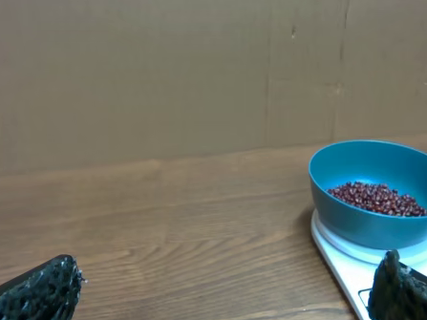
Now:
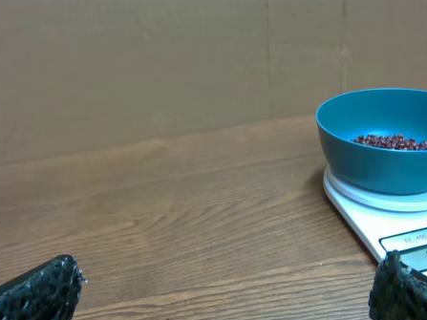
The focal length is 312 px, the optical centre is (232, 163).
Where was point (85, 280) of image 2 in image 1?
[81, 311]
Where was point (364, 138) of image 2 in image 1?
[351, 186]
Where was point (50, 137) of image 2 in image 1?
[48, 152]
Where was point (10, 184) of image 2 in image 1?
[7, 199]
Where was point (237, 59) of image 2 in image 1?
[237, 91]
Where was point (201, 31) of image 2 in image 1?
[204, 63]
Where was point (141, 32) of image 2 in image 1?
[147, 60]
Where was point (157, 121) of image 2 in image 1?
[155, 144]
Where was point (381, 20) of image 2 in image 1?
[375, 65]
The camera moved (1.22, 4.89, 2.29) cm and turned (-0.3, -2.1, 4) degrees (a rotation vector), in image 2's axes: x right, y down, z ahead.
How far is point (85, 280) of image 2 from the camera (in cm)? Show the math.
Same point in image 1: (81, 311)
Lens distortion: small
Without the rotation = (81, 311) rotated by (0.3, 2.1, -4) degrees = (106, 316)
Parallax in y = 316 − 280 = 36 px
Pixels from centre = 316 − 163 = 153 px
Depth = (focal length × move down − pixels from centre × move ahead) ÷ parallax = (312 × 4.89 − 153 × 2.29) ÷ 36 = (1525.68 − 350.37) ÷ 36 = 1175.31 ÷ 36 = 32.6 cm
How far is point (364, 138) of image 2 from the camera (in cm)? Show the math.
Same point in image 1: (351, 186)
Lens distortion: small
Without the rotation = (351, 186) rotated by (0.3, 2.1, -4) degrees = (366, 176)
Parallax in y = 176 − 138 = 38 px
Pixels from centre = 176 − 163 = 13 px
Depth = (focal length × move down − pixels from centre × move ahead) ÷ parallax = (312 × 4.89 − 13 × 2.29) ÷ 38 = (1525.68 − 29.77) ÷ 38 = 1495.91 ÷ 38 = 39.4 cm
